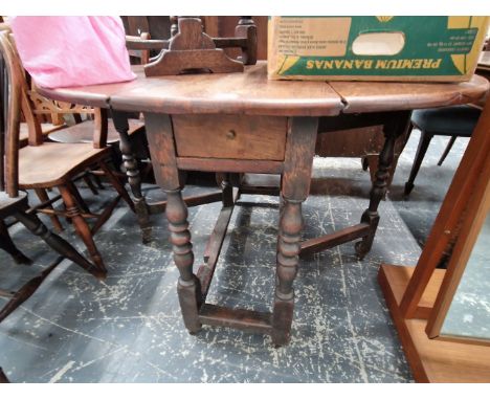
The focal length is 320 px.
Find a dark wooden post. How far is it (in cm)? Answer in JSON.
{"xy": [291, 220], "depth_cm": 99.6}
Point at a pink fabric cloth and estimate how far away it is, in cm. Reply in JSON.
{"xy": [72, 49], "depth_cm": 93.5}
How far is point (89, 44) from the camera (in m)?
0.955
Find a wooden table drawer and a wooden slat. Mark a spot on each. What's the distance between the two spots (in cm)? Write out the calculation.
Wooden table drawer: at (230, 136), depth ~ 88.2 cm
Wooden slat: at (229, 165), depth ~ 92.8 cm
Gap across the image ~ 7.6 cm
Depth gap = 92.8 - 88.2 = 4.6 cm
Distance = sqrt(gap across the image**2 + depth gap**2) = sqrt(7.6**2 + 4.6**2) = 8.9 cm
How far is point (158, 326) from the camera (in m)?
1.406
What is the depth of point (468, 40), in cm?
82.6
